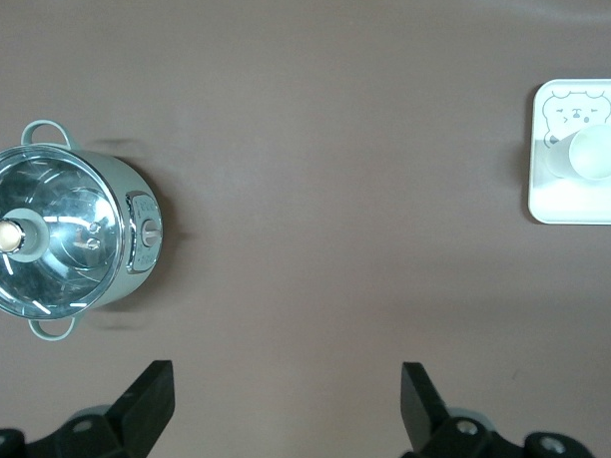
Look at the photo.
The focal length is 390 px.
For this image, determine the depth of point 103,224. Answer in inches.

21 in

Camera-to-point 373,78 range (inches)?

24 in

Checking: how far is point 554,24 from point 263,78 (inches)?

18 in

